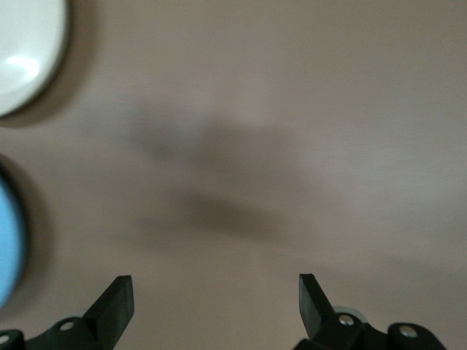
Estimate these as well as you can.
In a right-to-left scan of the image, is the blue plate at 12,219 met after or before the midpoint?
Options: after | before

after

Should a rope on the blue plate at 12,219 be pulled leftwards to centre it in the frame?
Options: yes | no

no

